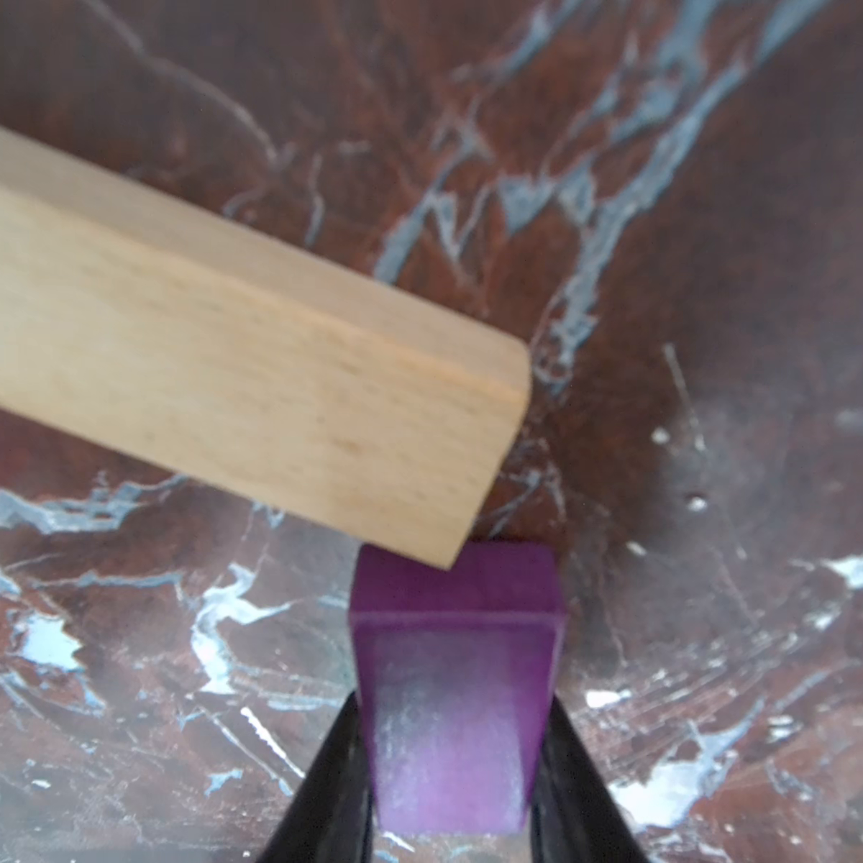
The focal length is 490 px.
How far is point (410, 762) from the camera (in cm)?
7.9
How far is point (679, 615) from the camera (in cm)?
7.9
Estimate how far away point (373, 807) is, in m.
0.089
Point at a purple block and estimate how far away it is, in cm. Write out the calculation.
Pixel: (457, 636)
Edge pixels: (359, 687), (553, 687)
Size in the image = 553 − 359 = 194 px
Actual size ≈ 2.8 cm
Distance = focal length × actual size ÷ size in the image = 490 × 2.8 ÷ 194 = 7.1 cm
